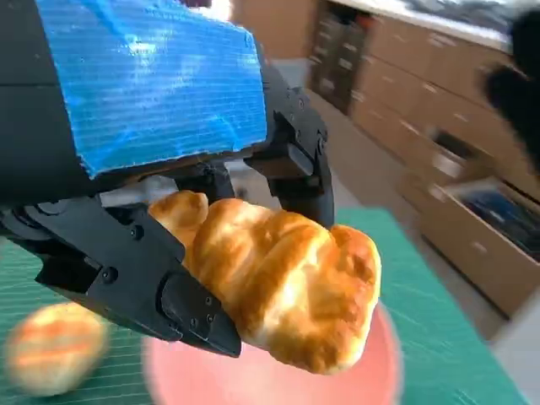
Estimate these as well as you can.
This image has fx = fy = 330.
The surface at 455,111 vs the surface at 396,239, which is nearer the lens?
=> The surface at 396,239
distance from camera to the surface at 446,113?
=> 169 cm
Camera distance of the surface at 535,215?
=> 137 cm
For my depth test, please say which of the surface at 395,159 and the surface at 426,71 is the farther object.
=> The surface at 395,159
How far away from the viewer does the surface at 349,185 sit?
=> 182 cm
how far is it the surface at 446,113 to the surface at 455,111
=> 5 cm
